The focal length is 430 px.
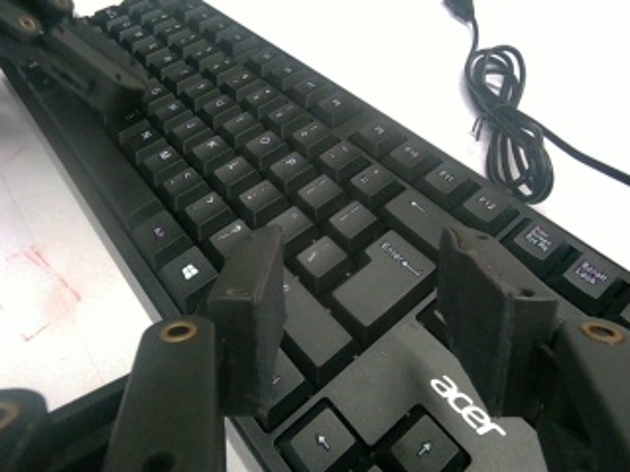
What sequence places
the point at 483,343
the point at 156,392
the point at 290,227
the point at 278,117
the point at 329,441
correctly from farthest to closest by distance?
1. the point at 278,117
2. the point at 290,227
3. the point at 329,441
4. the point at 483,343
5. the point at 156,392

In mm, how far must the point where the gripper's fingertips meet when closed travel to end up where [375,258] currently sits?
35

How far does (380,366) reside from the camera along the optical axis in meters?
0.13

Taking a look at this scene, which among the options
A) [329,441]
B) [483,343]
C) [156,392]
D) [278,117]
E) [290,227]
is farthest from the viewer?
[278,117]

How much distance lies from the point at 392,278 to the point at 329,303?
0.02 m

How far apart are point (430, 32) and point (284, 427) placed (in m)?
0.26

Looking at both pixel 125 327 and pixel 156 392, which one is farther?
pixel 125 327

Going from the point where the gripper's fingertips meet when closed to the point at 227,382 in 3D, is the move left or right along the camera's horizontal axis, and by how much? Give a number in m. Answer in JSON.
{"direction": "left", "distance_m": 0.026}

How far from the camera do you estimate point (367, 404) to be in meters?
0.12

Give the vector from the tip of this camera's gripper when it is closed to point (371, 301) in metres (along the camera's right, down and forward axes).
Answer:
(0.007, 0.015, 0.025)

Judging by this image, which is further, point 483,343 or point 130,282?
point 130,282

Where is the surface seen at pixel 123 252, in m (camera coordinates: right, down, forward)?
(-0.073, 0.006, 0.165)

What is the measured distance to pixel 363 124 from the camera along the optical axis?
0.630 feet

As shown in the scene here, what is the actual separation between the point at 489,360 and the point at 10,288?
0.602 ft

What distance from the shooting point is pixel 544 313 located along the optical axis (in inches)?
2.76

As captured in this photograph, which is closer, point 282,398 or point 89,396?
point 89,396

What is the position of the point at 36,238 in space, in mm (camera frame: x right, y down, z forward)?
(-123, 1, 190)

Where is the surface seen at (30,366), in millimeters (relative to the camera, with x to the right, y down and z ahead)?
(-101, 47, 154)

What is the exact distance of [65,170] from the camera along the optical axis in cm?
21.6

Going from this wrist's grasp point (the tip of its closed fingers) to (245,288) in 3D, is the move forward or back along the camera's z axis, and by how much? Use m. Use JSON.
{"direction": "back", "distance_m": 0.036}

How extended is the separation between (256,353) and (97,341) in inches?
4.35

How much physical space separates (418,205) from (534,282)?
3.39 inches

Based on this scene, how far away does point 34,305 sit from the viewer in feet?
0.56

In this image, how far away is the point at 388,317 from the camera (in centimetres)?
13.6

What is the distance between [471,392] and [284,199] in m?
0.09

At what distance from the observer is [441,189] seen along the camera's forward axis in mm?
162

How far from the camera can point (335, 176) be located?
0.17 meters
